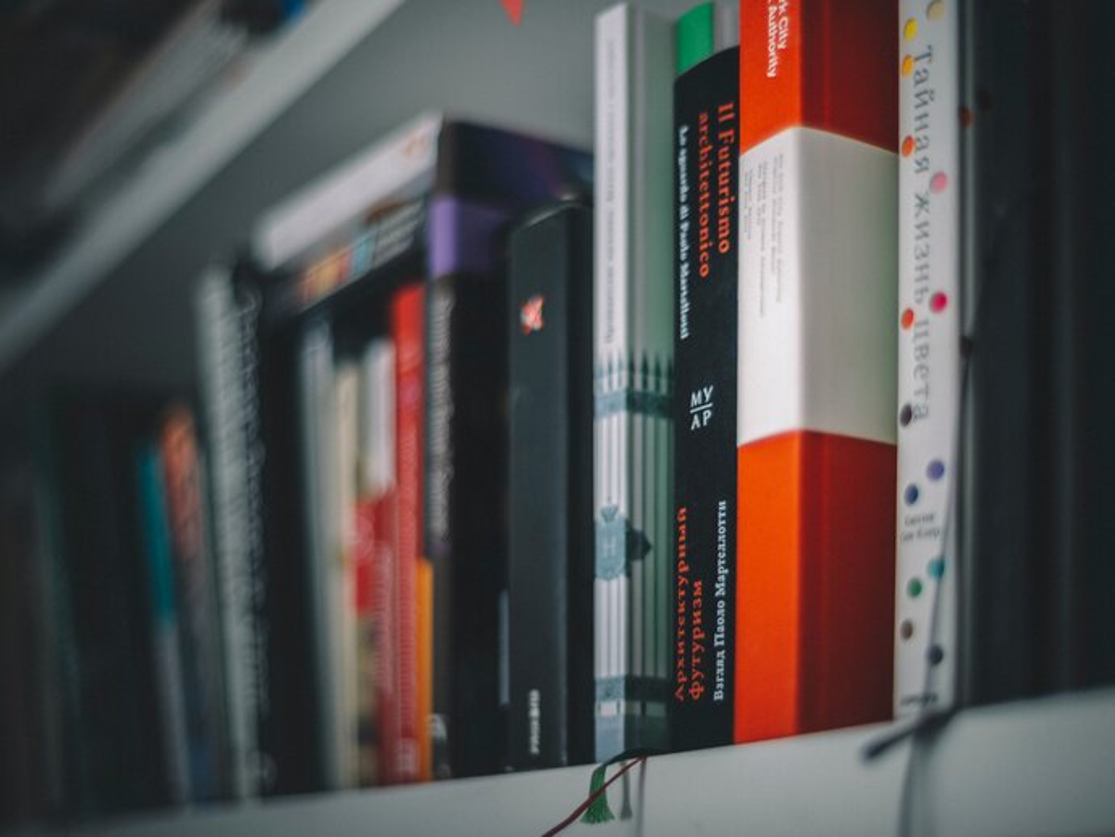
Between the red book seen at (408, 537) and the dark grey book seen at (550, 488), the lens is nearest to the dark grey book.
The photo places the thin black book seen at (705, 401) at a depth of 0.634 metres.
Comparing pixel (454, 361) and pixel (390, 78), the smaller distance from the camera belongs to pixel (454, 361).
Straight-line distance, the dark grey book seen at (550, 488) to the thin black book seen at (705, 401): 0.080 metres.
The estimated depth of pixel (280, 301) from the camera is 0.915 metres.
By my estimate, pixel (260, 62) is 0.932 metres from the camera.
